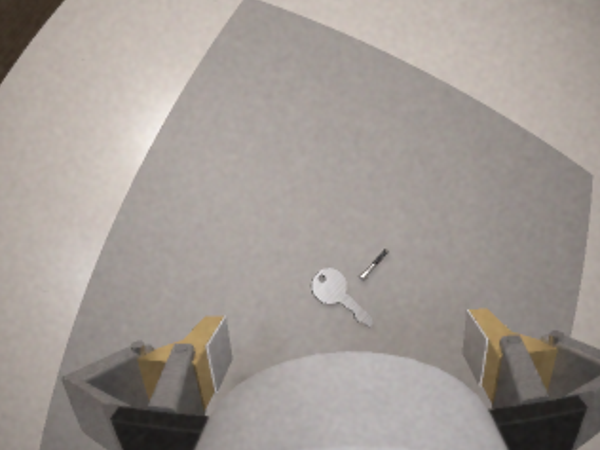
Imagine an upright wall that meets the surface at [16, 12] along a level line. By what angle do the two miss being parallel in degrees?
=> 0
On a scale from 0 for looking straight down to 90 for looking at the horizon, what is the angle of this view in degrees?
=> 15
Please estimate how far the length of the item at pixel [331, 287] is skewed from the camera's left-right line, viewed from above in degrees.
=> 34
